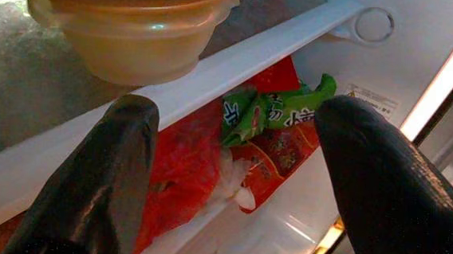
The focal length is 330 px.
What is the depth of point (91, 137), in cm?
7.5
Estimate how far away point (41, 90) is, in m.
0.200
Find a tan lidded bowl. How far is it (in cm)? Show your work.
Position in the image: (133, 13)
Opposite edges: (30, 14), (219, 23)
Apparent size = sqrt((219 - 30)**2 + (23 - 14)**2) = 189 px
Actual size ~ 10.9 cm
Depth = focal length * actual size / apparent size = 330 * 10.9 / 189 = 19.0 cm
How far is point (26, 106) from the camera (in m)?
0.187
